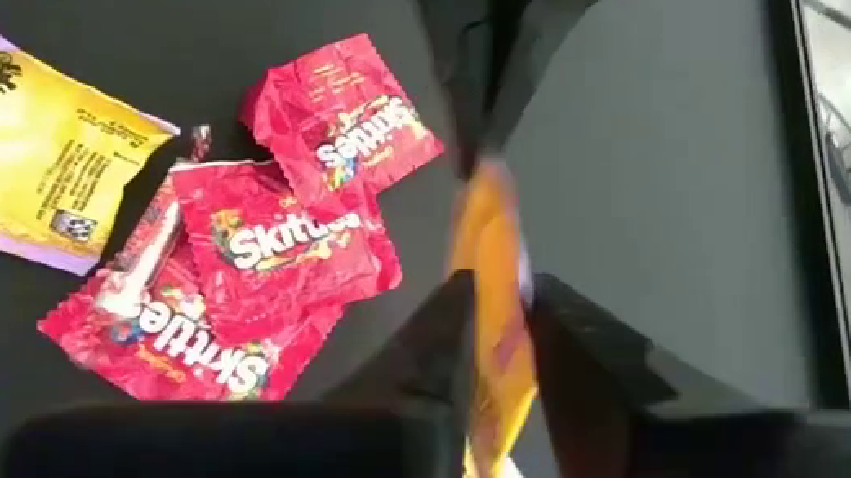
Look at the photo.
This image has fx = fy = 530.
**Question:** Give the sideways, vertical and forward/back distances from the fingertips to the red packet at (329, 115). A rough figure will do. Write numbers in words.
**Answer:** left seven centimetres, up one centimetre, forward fourteen centimetres

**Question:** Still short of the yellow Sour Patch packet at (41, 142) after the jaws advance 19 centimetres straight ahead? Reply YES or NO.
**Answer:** NO

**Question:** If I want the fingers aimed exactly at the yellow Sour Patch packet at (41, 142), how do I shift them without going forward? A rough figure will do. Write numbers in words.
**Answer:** left fifteen centimetres, up one centimetre

